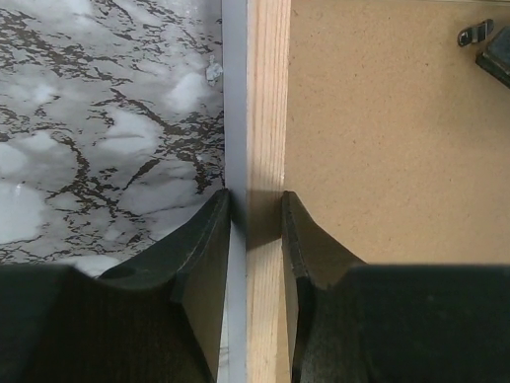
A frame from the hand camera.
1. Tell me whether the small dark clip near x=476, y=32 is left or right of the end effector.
right
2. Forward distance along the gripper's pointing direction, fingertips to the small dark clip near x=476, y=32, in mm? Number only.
69
